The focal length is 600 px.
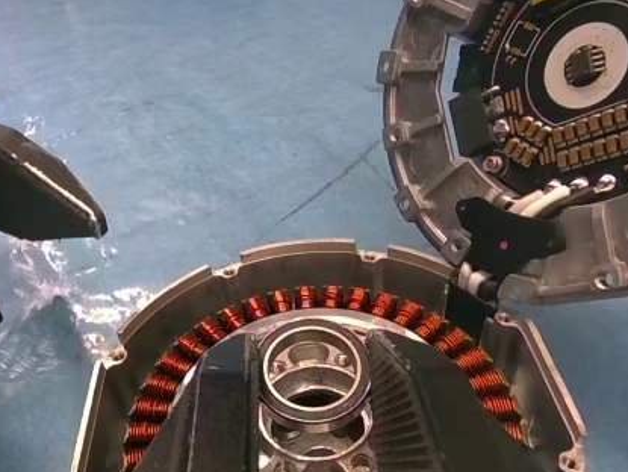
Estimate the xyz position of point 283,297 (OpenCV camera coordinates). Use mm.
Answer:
(-7, 15, 145)

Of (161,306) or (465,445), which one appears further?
(161,306)

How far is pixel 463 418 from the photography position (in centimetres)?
7.2

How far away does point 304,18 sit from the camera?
378 millimetres

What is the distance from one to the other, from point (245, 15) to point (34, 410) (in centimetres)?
29.9

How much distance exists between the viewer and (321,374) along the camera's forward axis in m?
0.110

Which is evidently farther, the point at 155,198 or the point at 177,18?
the point at 177,18

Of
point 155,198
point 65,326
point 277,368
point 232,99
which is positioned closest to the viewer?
point 277,368

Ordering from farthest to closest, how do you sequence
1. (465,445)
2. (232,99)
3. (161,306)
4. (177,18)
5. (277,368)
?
(177,18)
(232,99)
(161,306)
(277,368)
(465,445)

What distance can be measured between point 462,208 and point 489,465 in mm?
81

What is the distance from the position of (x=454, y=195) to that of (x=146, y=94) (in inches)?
8.41

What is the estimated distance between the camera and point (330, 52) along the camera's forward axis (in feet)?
1.107

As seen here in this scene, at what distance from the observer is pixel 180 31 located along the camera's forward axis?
14.83 inches

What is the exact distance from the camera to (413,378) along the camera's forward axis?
0.264 ft

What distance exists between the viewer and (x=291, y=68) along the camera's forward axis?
322 millimetres

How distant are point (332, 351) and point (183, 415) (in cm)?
4.3

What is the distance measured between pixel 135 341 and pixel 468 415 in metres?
0.081

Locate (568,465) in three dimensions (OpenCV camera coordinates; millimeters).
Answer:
(44, 40, 106)

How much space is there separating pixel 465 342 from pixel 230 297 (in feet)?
0.181

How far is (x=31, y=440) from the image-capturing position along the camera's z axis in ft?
0.498

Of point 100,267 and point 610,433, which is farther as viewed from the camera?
point 100,267

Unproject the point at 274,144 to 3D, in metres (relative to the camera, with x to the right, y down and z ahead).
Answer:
(-0.017, -0.039, 0.259)

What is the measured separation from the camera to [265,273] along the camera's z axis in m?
0.148
